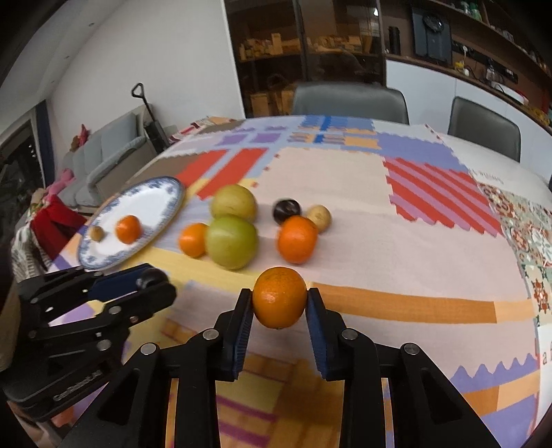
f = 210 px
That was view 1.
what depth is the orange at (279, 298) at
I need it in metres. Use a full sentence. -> Along the camera's viewing axis, the orange at (279, 298) is 0.100 meters out.
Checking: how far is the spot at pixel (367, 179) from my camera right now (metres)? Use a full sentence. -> Seen from the camera, the spot at pixel (367, 179) lies at a depth of 0.277 meters.
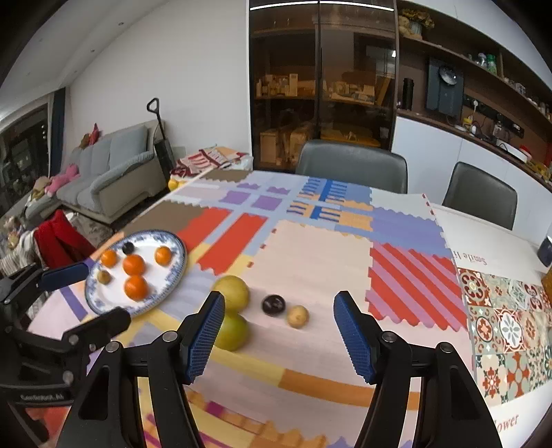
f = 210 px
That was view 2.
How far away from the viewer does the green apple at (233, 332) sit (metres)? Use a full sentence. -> The distance between the lens and the green apple at (233, 332) is 0.204 meters.
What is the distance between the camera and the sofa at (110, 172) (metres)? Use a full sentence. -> The camera is separated from the sofa at (110, 172) by 1.310 meters.
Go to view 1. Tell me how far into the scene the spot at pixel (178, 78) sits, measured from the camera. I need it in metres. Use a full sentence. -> The spot at pixel (178, 78) has a depth from the camera of 1.279 meters.
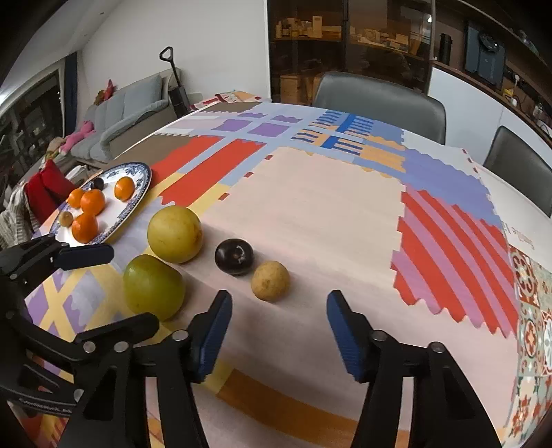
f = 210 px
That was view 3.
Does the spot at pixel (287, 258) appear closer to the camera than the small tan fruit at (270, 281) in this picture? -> No.
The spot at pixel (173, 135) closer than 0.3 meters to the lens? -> No.
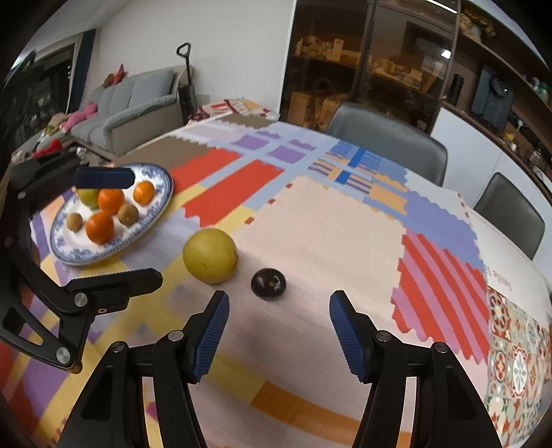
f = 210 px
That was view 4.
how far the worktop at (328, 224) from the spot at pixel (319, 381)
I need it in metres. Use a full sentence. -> The 3D distance between the worktop at (328, 224) and the spot at pixel (319, 381) comes to 0.184 meters.
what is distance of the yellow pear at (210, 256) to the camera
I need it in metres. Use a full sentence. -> From the lens, the yellow pear at (210, 256) is about 0.162 meters away.
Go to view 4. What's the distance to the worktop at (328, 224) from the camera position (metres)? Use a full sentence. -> From where the picture was taken, the worktop at (328, 224) is about 0.265 meters away.
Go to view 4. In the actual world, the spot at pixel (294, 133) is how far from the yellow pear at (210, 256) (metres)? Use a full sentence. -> The Euclidean distance from the spot at pixel (294, 133) to the yellow pear at (210, 256) measures 0.435 meters.
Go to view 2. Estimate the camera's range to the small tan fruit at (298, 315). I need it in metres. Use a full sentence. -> The small tan fruit at (298, 315) lies at roughly 0.236 meters from the camera.
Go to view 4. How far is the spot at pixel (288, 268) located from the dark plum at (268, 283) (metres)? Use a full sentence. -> The real-world distance between the spot at pixel (288, 268) and the dark plum at (268, 283) is approximately 0.045 meters.
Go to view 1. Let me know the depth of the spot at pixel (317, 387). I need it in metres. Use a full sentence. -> The distance between the lens and the spot at pixel (317, 387) is 0.116 meters.
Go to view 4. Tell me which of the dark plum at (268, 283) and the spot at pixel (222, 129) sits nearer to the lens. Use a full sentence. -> Between the dark plum at (268, 283) and the spot at pixel (222, 129), the lens is nearest to the dark plum at (268, 283).
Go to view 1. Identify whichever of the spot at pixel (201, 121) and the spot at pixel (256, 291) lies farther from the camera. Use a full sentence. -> Comparing the spot at pixel (256, 291) and the spot at pixel (201, 121), the more distant object is the spot at pixel (201, 121).
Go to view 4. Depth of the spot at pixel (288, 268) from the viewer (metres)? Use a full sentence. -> Relative to the camera, the spot at pixel (288, 268) sits at a depth of 0.212 meters.
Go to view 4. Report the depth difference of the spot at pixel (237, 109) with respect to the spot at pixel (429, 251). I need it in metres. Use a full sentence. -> The range offset of the spot at pixel (237, 109) beyond the spot at pixel (429, 251) is 1.010 meters.
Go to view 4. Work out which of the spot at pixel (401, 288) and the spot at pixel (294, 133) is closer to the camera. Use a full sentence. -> Between the spot at pixel (294, 133) and the spot at pixel (401, 288), the nearer to the camera turns out to be the spot at pixel (401, 288).
